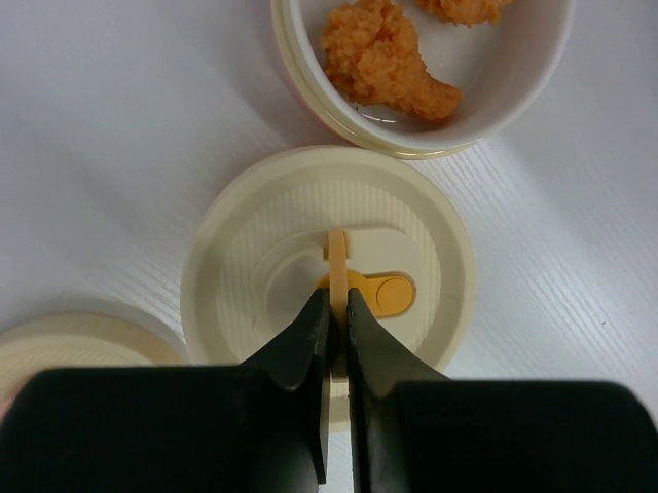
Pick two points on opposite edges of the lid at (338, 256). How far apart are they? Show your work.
Real size ≈ 10.8 cm
Opposite edges: (190, 253), (472, 260)
Size in the image = √((472 - 190)² + (260 - 253)²) = 282 px
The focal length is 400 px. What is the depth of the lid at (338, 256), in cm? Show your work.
Distance = focal length × real size / size in the image = 400 × 10.8 / 282 = 15.3 cm
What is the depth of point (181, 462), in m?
0.030
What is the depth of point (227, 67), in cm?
17.9
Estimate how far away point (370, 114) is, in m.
0.189
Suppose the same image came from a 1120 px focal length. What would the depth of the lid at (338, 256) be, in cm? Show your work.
Distance = focal length × real size / size in the image = 1120 × 10.8 / 282 = 42.9 cm
